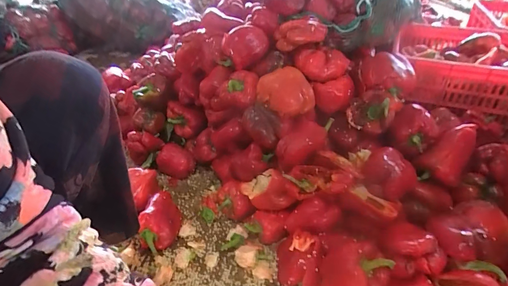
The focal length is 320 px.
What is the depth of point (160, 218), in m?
0.633
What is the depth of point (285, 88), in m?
0.671
